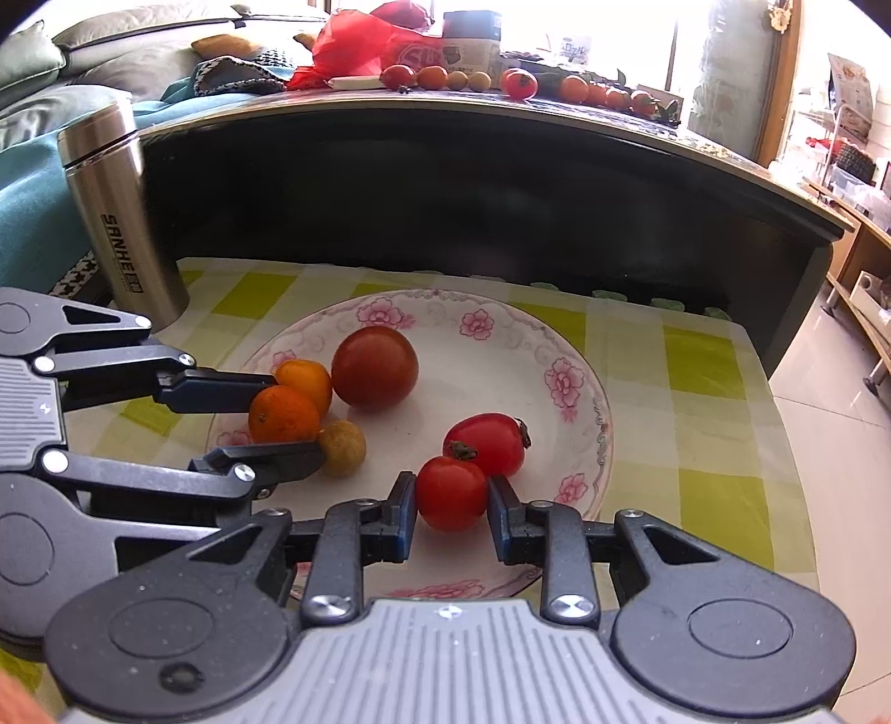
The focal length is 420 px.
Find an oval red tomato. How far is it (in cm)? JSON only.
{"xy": [450, 488], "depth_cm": 13.1}
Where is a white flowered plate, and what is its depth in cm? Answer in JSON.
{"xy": [487, 355], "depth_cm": 22.8}
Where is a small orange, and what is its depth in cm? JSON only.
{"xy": [304, 375], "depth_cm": 18.6}
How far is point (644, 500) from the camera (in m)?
0.18
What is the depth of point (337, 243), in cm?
30.9
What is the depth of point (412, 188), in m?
0.26
